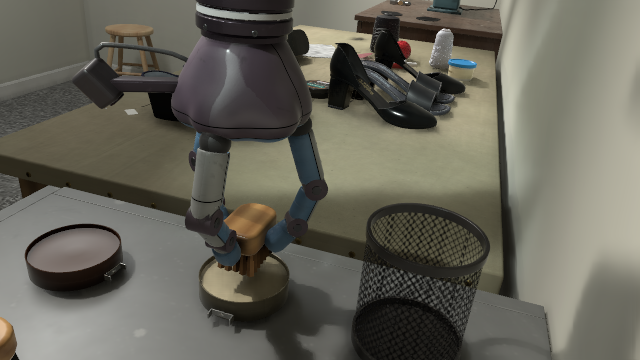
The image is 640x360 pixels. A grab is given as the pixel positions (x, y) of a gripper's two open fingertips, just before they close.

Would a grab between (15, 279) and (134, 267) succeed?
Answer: Yes

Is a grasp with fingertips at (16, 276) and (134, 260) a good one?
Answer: Yes

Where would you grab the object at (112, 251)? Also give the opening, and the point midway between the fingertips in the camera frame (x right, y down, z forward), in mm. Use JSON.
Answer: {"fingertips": [[16, 273], [132, 250]], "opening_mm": 90, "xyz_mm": [-208, 69, 422]}

